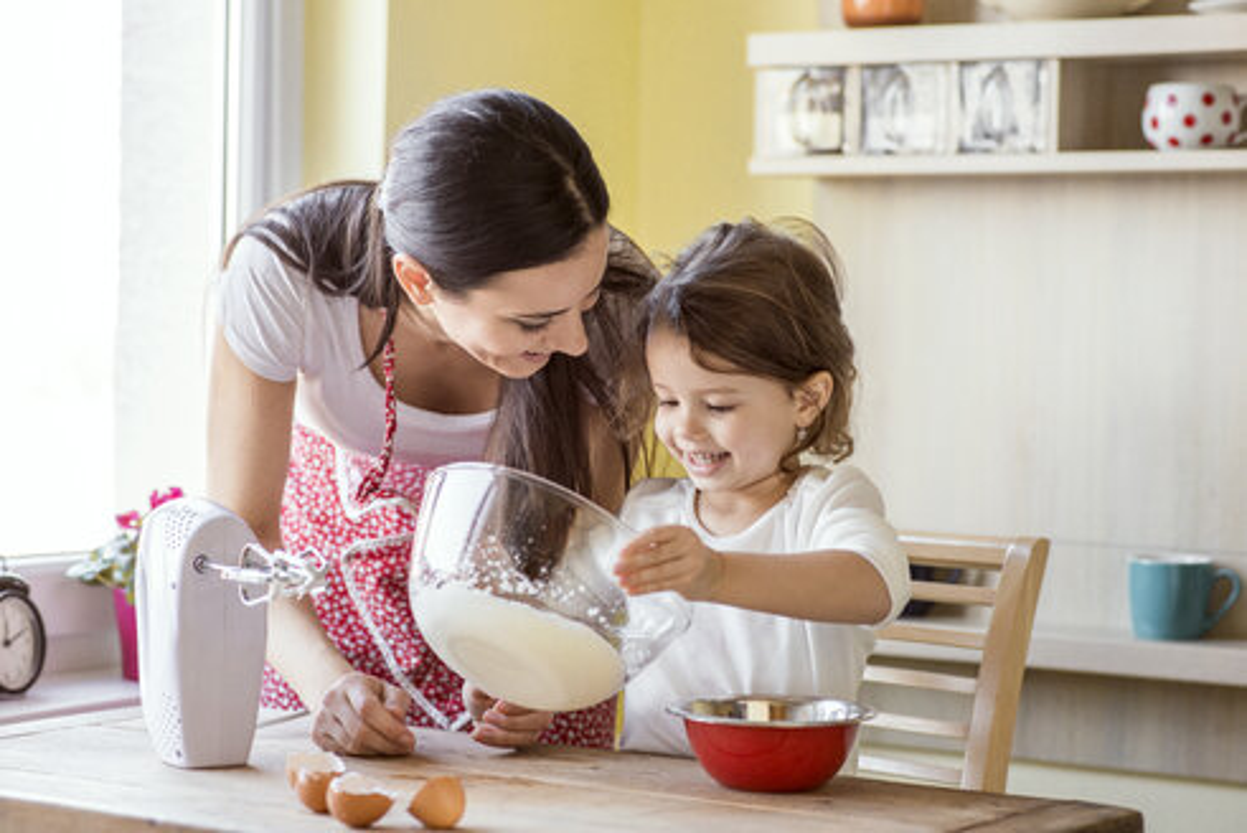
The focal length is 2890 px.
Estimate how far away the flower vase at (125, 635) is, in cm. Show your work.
Edges: (123, 592), (131, 682)
True size ≈ 8.8 cm
Apparent size = √((131 − 123)² + (682 − 592)²) = 90 px
Depth = focal length × true size ÷ apparent size = 2890 × 8.8 ÷ 90 = 282.6 cm
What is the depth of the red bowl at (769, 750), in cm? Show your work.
Edges: (674, 714), (868, 714)
True size ≈ 13.2 cm
Apparent size = 868 − 674 = 194 px
Depth = focal length × true size ÷ apparent size = 2890 × 13.2 ÷ 194 = 196.6 cm
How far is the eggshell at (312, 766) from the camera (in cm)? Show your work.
Edges: (287, 776), (344, 762)
True size ≈ 3.9 cm
Apparent size = √((344 − 287)² + (776 − 762)²) = 59 px
Depth = focal length × true size ÷ apparent size = 2890 × 3.9 ÷ 59 = 191.0 cm
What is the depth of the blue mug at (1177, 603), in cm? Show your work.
Edges: (1127, 587), (1242, 587)
True size ≈ 12.0 cm
Apparent size = 1242 − 1127 = 115 px
Depth = focal length × true size ÷ apparent size = 2890 × 12.0 ÷ 115 = 301.6 cm
